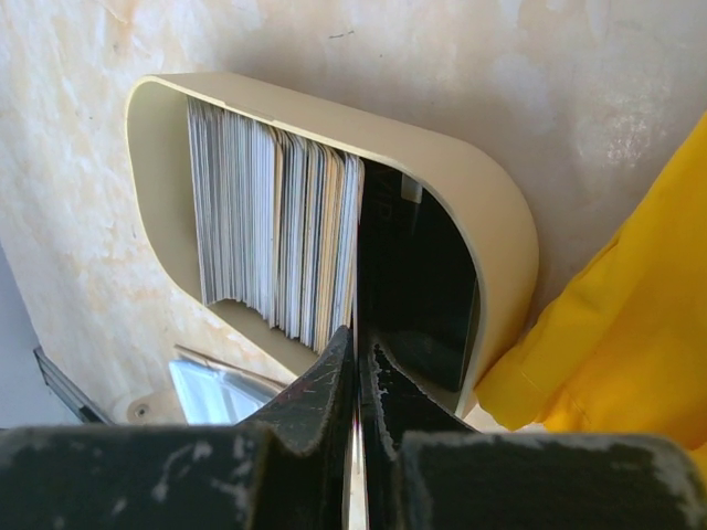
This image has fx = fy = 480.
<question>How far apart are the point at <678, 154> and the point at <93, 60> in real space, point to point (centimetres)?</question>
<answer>34.1 cm</answer>
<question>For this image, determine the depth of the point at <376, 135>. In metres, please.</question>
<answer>0.142 m</answer>
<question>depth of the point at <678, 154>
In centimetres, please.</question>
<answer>10.8 cm</answer>
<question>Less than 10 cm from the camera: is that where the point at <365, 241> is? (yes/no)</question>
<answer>No</answer>
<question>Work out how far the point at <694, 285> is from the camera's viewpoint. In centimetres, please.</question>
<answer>11.4 cm</answer>
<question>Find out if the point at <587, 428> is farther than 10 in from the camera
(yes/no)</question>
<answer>No</answer>
